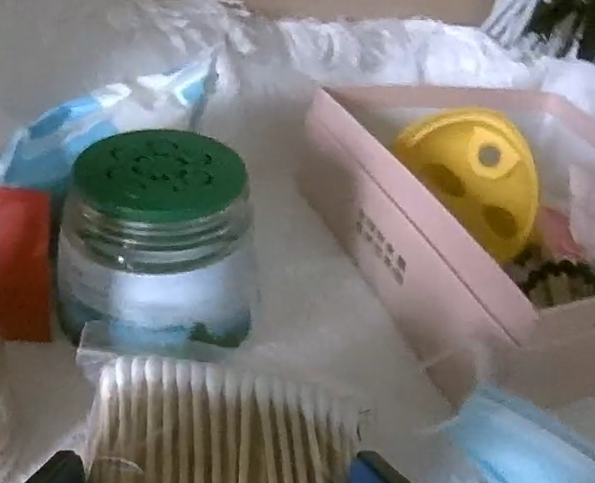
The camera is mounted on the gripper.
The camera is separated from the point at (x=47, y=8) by 12.0 inches.
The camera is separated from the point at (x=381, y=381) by 10.4 inches.
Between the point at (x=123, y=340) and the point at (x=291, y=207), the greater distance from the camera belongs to the point at (x=291, y=207).
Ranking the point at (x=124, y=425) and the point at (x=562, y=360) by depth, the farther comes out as the point at (x=562, y=360).
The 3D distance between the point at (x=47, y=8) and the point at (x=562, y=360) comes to 11.9 inches.
